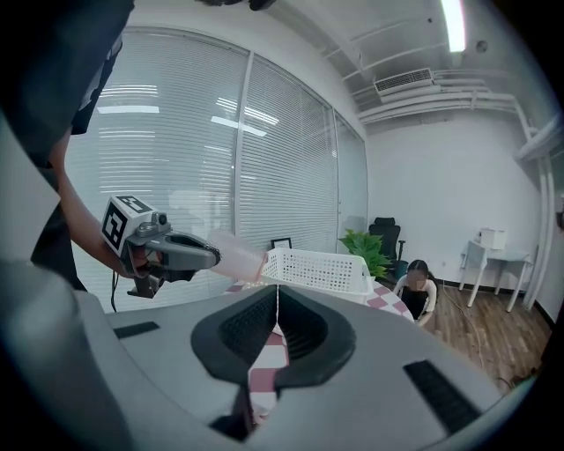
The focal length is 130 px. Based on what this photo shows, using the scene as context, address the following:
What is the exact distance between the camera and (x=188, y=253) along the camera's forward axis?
6.28 inches

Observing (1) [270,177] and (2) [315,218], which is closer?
(1) [270,177]

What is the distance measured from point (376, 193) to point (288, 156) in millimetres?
2009

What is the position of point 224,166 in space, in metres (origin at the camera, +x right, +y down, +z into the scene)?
(-0.297, -0.295, 0.653)

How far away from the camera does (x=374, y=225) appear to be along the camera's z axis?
6.711ft

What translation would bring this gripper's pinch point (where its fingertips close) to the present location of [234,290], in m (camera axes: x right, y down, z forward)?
(-0.217, 0.287, 0.498)

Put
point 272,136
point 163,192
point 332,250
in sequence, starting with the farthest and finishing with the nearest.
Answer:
point 332,250, point 272,136, point 163,192

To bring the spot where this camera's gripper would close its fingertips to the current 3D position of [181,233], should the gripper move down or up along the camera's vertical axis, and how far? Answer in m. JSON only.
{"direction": "up", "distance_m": 0.032}

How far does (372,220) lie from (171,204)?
2700 mm

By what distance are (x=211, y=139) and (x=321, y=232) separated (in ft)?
3.648

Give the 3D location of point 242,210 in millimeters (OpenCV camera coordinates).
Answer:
(-210, -68, 738)

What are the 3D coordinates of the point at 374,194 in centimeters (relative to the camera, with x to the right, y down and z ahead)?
(169.9, -50.0, 206.6)

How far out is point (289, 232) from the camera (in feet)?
3.174

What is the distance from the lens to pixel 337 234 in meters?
1.426

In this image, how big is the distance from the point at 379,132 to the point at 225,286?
3.257 m

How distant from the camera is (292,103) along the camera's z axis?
2.969 ft

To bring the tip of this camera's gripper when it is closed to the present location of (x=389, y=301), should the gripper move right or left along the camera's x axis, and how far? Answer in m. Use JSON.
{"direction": "right", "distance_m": 0.481}

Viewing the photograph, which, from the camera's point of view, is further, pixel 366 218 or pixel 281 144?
pixel 366 218

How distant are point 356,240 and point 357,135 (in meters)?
2.123

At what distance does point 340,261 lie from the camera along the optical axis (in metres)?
0.463

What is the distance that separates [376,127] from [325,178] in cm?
213.2

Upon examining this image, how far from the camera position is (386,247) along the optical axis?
179.3 centimetres

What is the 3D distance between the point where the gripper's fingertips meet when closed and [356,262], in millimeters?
442

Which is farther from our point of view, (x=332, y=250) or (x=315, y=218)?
(x=332, y=250)

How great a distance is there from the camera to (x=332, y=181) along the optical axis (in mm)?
1298

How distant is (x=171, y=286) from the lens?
514 millimetres

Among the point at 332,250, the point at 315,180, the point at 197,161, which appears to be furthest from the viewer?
the point at 332,250
